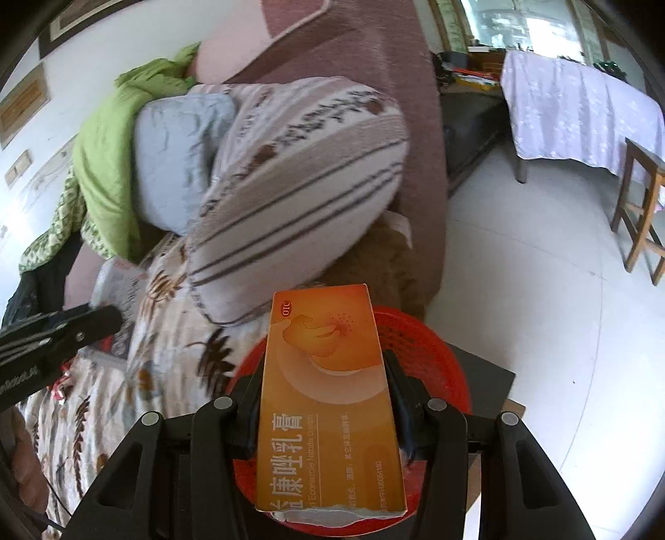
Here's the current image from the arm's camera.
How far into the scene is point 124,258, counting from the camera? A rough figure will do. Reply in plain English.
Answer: From the viewpoint of this photo, point 124,258 is 53 cm away.
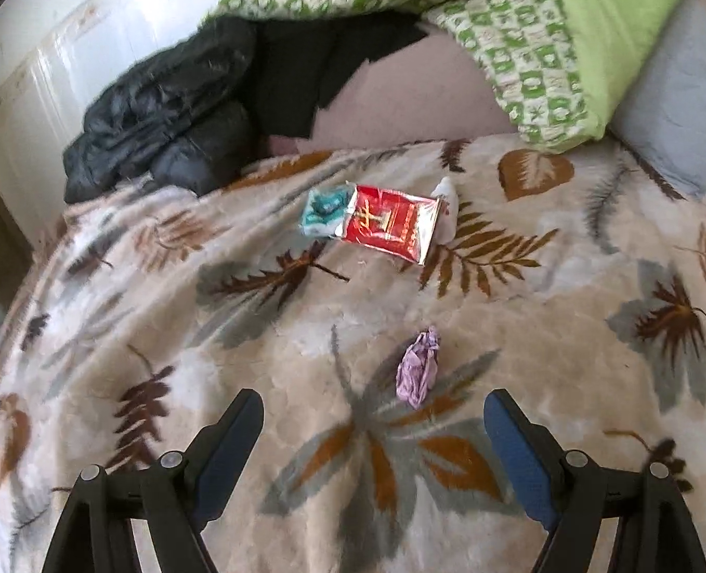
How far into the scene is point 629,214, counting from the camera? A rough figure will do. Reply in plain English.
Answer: From the viewpoint of this photo, point 629,214 is 25 cm away.
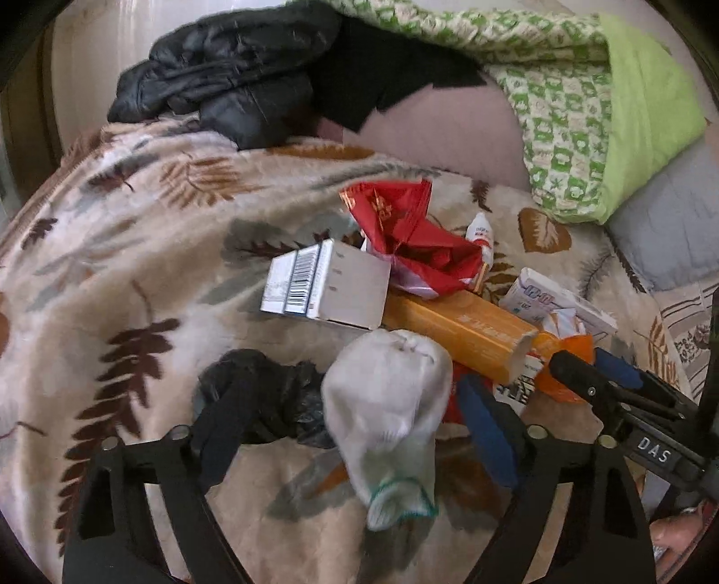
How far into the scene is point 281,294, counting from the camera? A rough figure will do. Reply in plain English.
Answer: From the viewpoint of this photo, point 281,294 is 15 cm away.
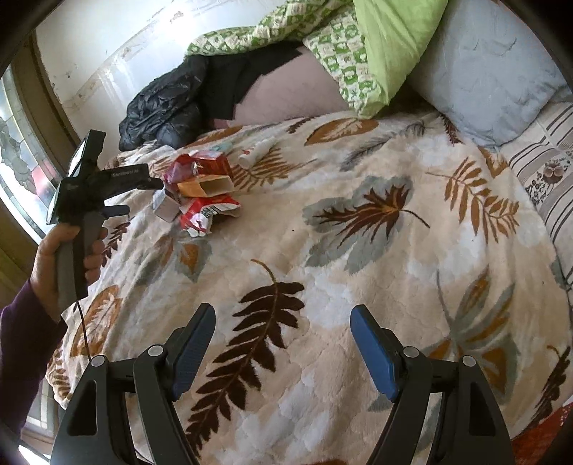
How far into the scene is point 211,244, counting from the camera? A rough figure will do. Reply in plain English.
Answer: From the viewpoint of this photo, point 211,244 is 27 cm away.
